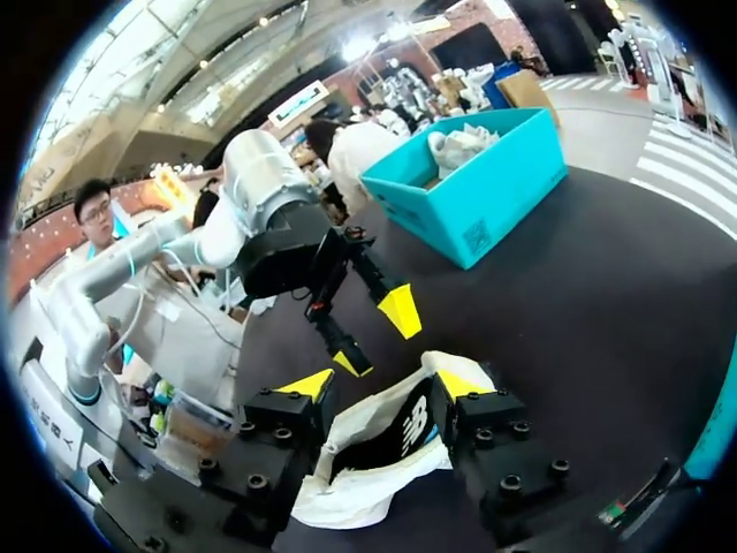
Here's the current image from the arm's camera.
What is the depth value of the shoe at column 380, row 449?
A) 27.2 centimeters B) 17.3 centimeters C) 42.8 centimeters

B

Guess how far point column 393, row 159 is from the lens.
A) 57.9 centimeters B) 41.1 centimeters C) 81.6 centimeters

A

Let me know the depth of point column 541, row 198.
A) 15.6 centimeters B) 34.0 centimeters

B

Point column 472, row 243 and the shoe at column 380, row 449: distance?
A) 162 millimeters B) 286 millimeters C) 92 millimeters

B

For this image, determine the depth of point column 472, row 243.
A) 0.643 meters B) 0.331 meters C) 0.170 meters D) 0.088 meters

B

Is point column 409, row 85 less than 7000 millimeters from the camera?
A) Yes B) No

A

